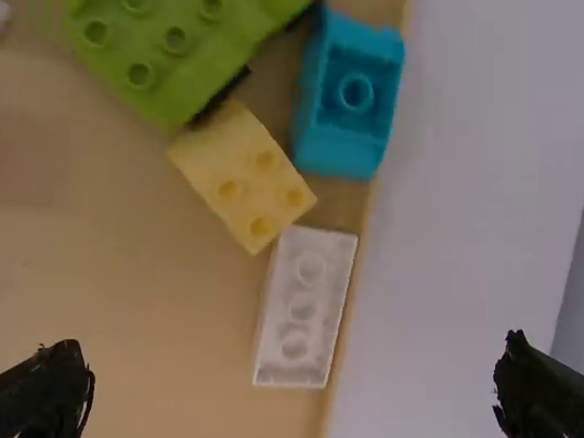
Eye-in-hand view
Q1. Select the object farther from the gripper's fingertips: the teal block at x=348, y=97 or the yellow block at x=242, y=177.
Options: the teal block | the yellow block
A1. the teal block

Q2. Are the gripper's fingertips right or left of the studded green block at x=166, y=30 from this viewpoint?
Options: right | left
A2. right

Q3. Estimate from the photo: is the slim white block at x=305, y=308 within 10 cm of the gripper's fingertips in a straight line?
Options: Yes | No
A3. Yes

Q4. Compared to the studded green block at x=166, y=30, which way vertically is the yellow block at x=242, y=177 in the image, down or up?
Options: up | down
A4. down

